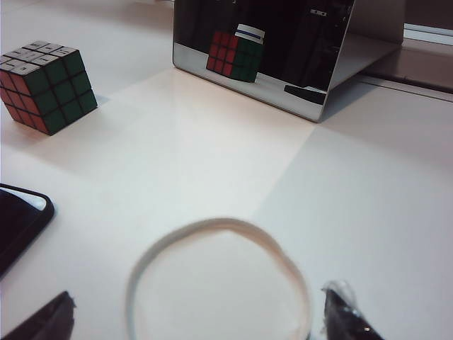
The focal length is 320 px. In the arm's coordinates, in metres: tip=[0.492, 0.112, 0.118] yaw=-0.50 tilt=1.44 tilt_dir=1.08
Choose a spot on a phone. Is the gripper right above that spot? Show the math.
Phone: at (27, 210)
Spot straight below the gripper: (200, 294)
Offset right in the image ~ -0.128 m
Offset up in the image ~ 0.093 m
Image right, in the arm's axes = (cos(yaw), sin(yaw)) = (cos(-0.50), sin(-0.50)) = (0.878, -0.479)
Image up, in the arm's axes = (-sin(yaw), cos(yaw)) = (0.479, 0.878)
Move = offset right * image right + offset up * image up = -0.128 * (0.878, -0.479) + 0.093 * (0.479, 0.878) = (-0.068, 0.143) m
New position = tip + move = (0.492, 0.112) + (-0.068, 0.143) = (0.424, 0.255) m
Length of the move = sqrt((-0.068)**2 + 0.143**2) = 0.158 m
Lined up (within 0.02 m)? 0.158 >= 0.02, so no
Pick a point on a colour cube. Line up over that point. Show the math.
Colour cube: at (46, 90)
Spot straight below the gripper: (200, 294)
Offset right in the image ~ -0.151 m
Offset up in the image ~ 0.197 m
Image right, in the arm's axes = (cos(yaw), sin(yaw)) = (cos(-0.50), sin(-0.50)) = (0.878, -0.479)
Image up, in the arm's axes = (-sin(yaw), cos(yaw)) = (0.479, 0.878)
Move = offset right * image right + offset up * image up = -0.151 * (0.878, -0.479) + 0.197 * (0.479, 0.878) = (-0.038, 0.245) m
New position = tip + move = (0.492, 0.112) + (-0.038, 0.245) = (0.454, 0.357) m
Length of the move = sqrt((-0.038)**2 + 0.245**2) = 0.248 m
Lined up before the move (within 0.02 m)? 0.248 >= 0.02, so no
